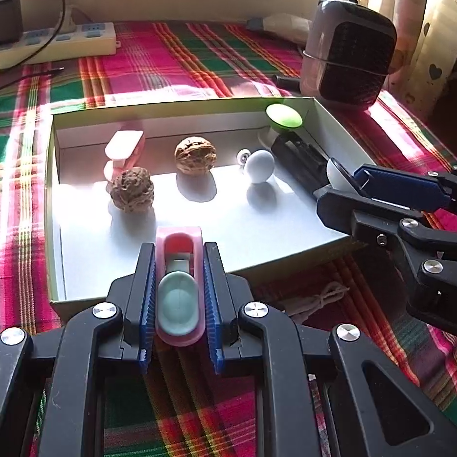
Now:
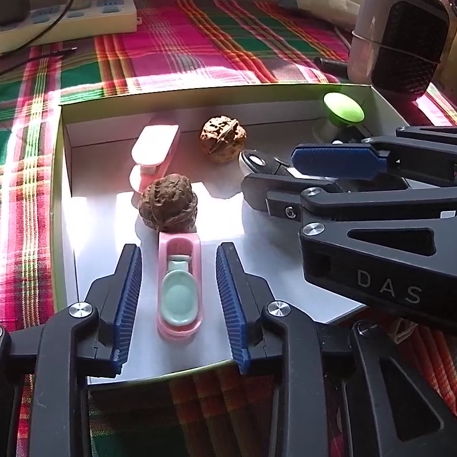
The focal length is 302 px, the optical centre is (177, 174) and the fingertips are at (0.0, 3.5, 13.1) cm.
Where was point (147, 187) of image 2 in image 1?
[116, 176]
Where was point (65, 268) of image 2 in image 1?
[53, 236]
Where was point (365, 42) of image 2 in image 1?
[313, 60]
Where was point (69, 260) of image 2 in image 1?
[56, 228]
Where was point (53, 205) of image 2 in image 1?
[45, 192]
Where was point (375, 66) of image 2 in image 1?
[322, 80]
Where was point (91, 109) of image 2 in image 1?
[75, 118]
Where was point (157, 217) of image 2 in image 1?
[124, 199]
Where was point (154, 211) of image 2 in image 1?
[121, 194]
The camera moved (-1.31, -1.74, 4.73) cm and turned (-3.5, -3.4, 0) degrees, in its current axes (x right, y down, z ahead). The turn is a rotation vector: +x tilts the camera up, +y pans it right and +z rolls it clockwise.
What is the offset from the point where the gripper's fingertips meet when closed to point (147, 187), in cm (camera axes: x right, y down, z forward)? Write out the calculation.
Same point in image 1: (116, 176)
Lens distortion: small
With the camera's turn undone = (116, 176) rotated by (3.5, 3.4, 0) degrees = (134, 158)
Shift in y = 158 - 187 = -29 px
Pixels from centre = 158 - 174 = -16 px
Depth = (focal length * move down - pixels from centre * move ahead) / shift = (302 * (-1.74) - (-16) * 4.73) / (-29) = (-525.48 - (-75.68)) / (-29) = -449.8 / (-29) = 15.5 cm
Right of the camera = (x - centre x) * depth / focal length = (147 - 177) * 15.5 / 302 = -1.5 cm
Down from the camera = (y - centre y) * depth / focal length = (187 - 174) * 15.5 / 302 = 0.7 cm
Offset = (right, down, depth) - fingertips = (-1.5, 0.7, 15.5) - (0.0, 3.5, 13.1) = (-1.5, -2.8, 2.4) cm
Would closing now pinch that exact spot? no
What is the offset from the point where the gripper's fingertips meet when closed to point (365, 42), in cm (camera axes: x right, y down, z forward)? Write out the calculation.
Same point in image 1: (313, 60)
Lens distortion: too large to triangulate
Estimated depth ~ 23.0 cm
Right of the camera ~ 18.2 cm
Down from the camera ~ -12.8 cm
Offset = (right, down, depth) - fingertips = (18.2, -12.8, 23.0) - (0.0, 3.5, 13.1) = (18.2, -16.3, 9.9) cm
Would closing now pinch that exact spot? no
